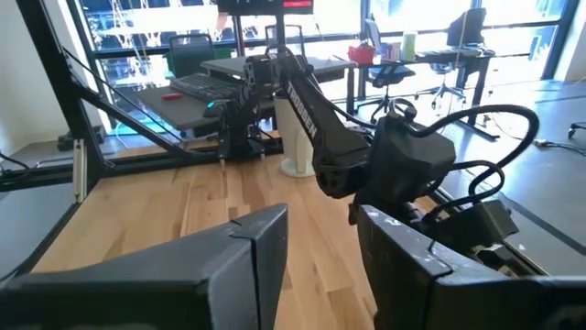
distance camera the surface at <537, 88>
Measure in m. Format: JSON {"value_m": 4.12}
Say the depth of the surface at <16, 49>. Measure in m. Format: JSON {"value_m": 2.85}
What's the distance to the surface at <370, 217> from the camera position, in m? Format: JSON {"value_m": 0.09}
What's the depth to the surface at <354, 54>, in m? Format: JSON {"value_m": 2.42}
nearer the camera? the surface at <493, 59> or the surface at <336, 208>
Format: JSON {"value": "surface at <336, 208>"}
